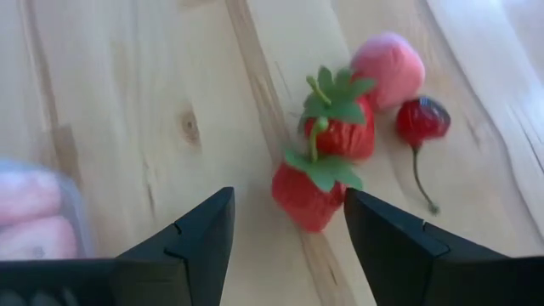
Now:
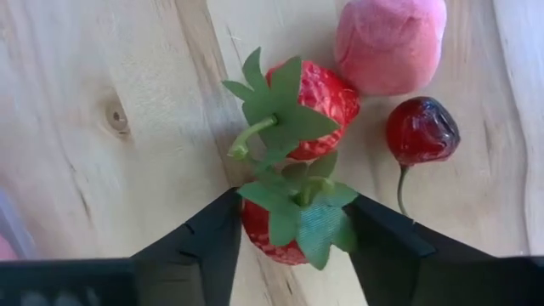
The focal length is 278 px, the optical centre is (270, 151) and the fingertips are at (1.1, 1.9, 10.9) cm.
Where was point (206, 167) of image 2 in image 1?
[257, 162]
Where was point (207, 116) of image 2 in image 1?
[260, 123]
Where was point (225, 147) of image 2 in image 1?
[273, 145]
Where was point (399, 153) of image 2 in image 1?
[409, 135]
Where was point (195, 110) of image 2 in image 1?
[252, 118]
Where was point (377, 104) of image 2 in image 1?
[386, 112]
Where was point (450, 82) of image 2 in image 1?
[435, 94]
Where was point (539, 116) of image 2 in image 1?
[503, 112]
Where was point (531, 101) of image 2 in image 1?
[493, 102]
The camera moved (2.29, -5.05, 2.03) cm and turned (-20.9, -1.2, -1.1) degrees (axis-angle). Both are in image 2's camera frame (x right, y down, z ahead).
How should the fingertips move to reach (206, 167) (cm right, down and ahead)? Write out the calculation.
In image 1: (257, 162)
Lens distortion: small
Corrected for the turn = (257, 162) rotated by (20.9, 1.2, 1.1) degrees = (263, 57)
Shift in y = 57 − 167 = -110 px
Pixels from centre = 57 − 151 = -94 px
Depth = (focal length × move down − pixels from centre × move ahead) ÷ shift = (278 × (-5.05) − (-94) × 2.03) ÷ (-110) = (-1403.9 − (-190.82)) ÷ (-110) = -1213.08 ÷ (-110) = 11.0 cm
Right of the camera = (x − centre x) × depth ÷ focal length = (206 − 270) × 11.0 ÷ 278 = -2.5 cm
Down from the camera = (y − centre y) × depth ÷ focal length = (167 − 151) × 11.0 ÷ 278 = 0.6 cm
Offset = (right, down, depth) − fingertips = (-2.5, 0.6, 11.0) − (1.1, 1.9, 10.9) = (-3.6, -1.3, 0.1) cm
Would closing now pinch that exact spot? maybe
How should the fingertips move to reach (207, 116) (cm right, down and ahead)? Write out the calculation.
In image 1: (260, 123)
Lens distortion: small
Corrected for the turn = (260, 123) rotated by (20.9, 1.2, 1.1) degrees = (267, 11)
Shift in y = 11 − 116 = -105 px
Pixels from centre = 11 − 151 = -140 px
Depth = (focal length × move down − pixels from centre × move ahead) ÷ shift = (278 × (-5.05) − (-140) × 2.03) ÷ (-105) = (-1403.9 − (-284.2)) ÷ (-105) = -1119.7 ÷ (-105) = 10.7 cm
Right of the camera = (x − centre x) × depth ÷ focal length = (207 − 270) × 10.7 ÷ 278 = -2.4 cm
Down from the camera = (y − centre y) × depth ÷ focal length = (116 − 151) × 10.7 ÷ 278 = -1.3 cm
Offset = (right, down, depth) − fingertips = (-2.4, -1.3, 10.7) − (1.1, 1.9, 10.9) = (-3.5, -3.2, -0.2) cm
Would closing now pinch that exact spot? no
